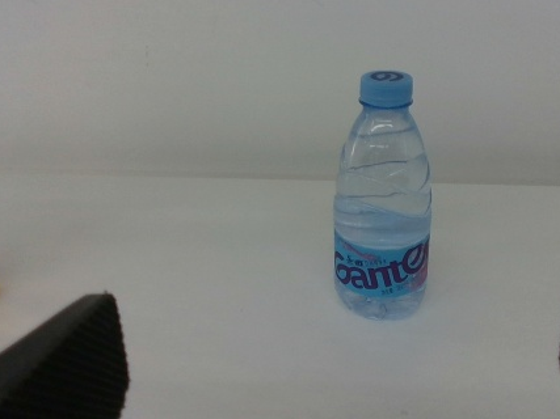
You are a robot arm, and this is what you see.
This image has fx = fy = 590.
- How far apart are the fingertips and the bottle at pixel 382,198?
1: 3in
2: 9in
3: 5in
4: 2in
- 2: 9in
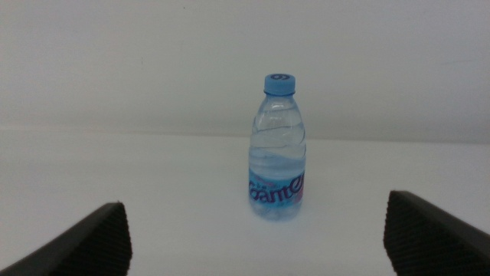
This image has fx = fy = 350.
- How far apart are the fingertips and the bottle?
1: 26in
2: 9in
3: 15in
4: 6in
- 2: 9in
